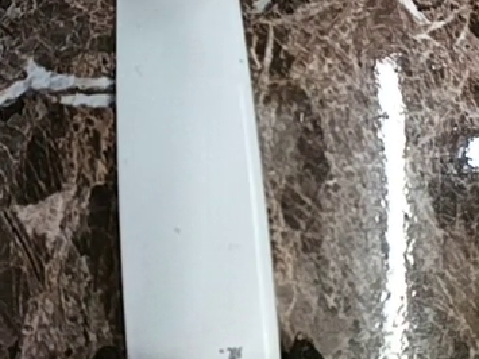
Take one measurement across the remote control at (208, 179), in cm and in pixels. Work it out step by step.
Actual span: about 2.8 cm
Opposite edges: (117, 186), (262, 175)
Span in the image = sqrt((262 - 117)^2 + (186 - 175)^2) = 145 px
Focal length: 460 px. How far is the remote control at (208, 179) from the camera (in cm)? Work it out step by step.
Distance from the camera = focal length * actual span / span in the image = 460 * 2.8 / 145 = 8.9 cm
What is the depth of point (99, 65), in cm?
12.8
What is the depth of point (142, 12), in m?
0.103
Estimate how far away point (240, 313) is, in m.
0.078
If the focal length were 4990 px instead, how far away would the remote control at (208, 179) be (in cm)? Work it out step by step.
Distance from the camera = focal length * actual span / span in the image = 4990 * 2.8 / 145 = 96.4 cm
